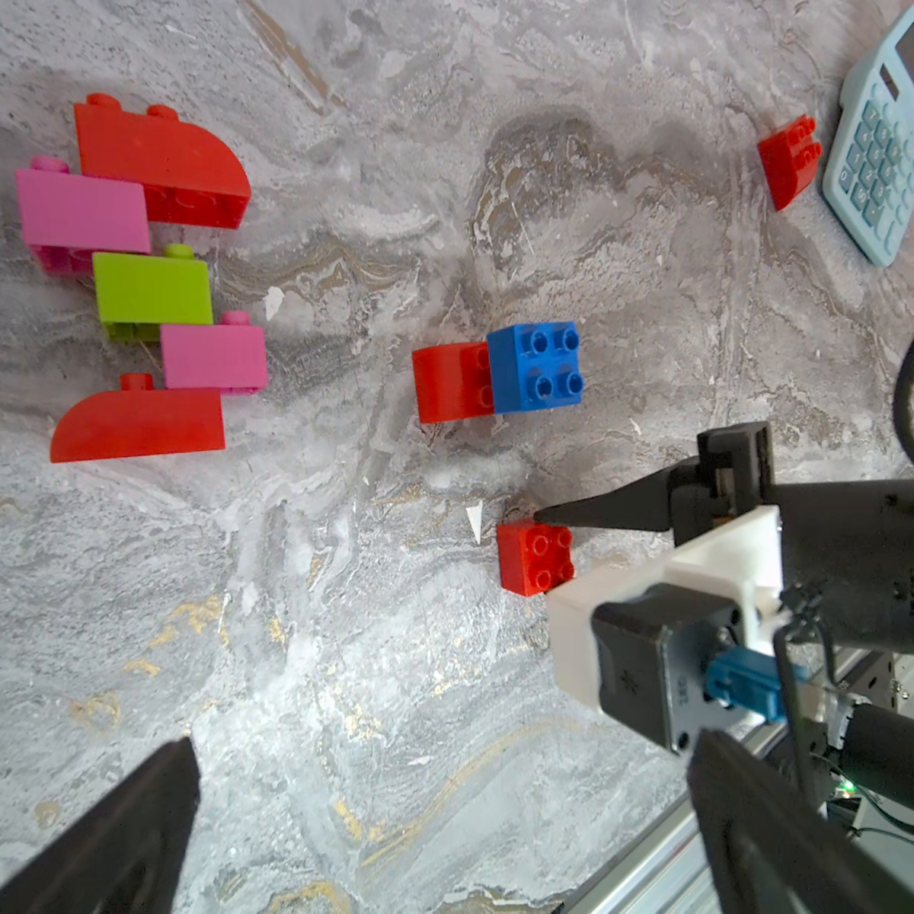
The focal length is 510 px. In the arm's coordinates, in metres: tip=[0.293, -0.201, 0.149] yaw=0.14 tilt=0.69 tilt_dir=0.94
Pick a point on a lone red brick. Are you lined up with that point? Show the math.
Lone red brick: at (790, 157)
Spot straight below the gripper: (283, 600)
Error right in the image ≈ 0.333 m
Error up in the image ≈ 0.251 m
Image right, in the arm's axes = (cos(yaw), sin(yaw)) = (cos(0.14), sin(0.14)) = (0.990, 0.140)
Image up, in the arm's axes = (-sin(yaw), cos(yaw)) = (-0.140, 0.990)
Move = error right × image right + error up × image up = 0.333 × (0.990, 0.140) + 0.251 × (-0.140, 0.990) = (0.295, 0.295) m
Goal = tip + move = (0.293, -0.201) + (0.295, 0.295) = (0.588, 0.094) m
Distance to move = √(0.295² + 0.295²) = 0.417 m
Lined up (within 0.02 m)? 0.417 ≥ 0.02, so no
